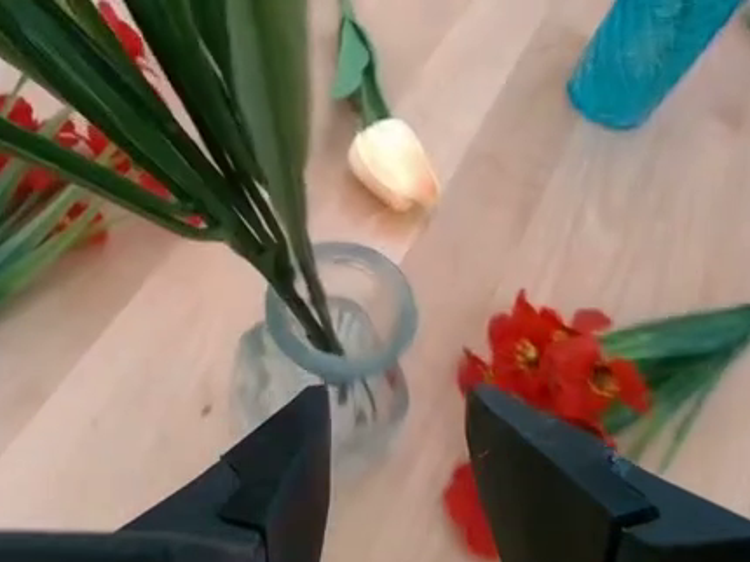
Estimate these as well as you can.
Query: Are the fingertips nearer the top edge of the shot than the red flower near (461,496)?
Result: Yes.
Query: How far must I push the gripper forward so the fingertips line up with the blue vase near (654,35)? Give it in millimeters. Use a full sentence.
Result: Moving straight along its axis, the tool tip reaches the level of the blue vase near (654,35) after 222 millimetres.
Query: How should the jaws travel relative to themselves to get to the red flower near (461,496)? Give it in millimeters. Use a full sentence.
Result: Along the gripper's own axes, the red flower near (461,496) is offset from the fingertips by 36 millimetres to the right, 87 millimetres down and 89 millimetres forward.
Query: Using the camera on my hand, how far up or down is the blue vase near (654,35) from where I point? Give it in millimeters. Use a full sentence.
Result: The gripper's vertical error to the blue vase near (654,35), expressed in its own frame, is 94 millimetres up.
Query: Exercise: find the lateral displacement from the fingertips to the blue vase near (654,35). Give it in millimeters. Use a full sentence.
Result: For the fingers to line up with the blue vase near (654,35), the hand should shift 148 millimetres to the right.
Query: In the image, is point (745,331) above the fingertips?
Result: Yes.
